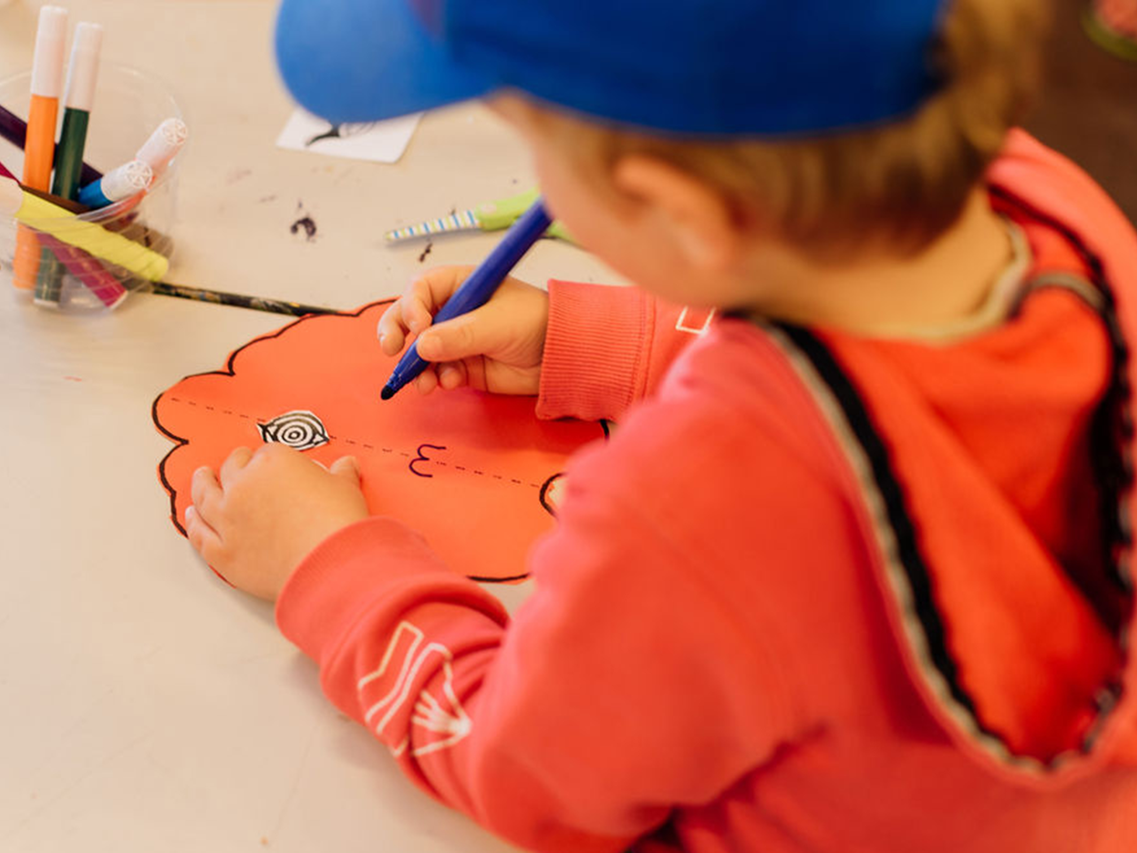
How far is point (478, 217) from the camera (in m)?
0.763
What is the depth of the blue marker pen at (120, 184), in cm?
65.8
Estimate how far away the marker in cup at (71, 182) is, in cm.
67.5
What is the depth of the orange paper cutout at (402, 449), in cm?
66.2
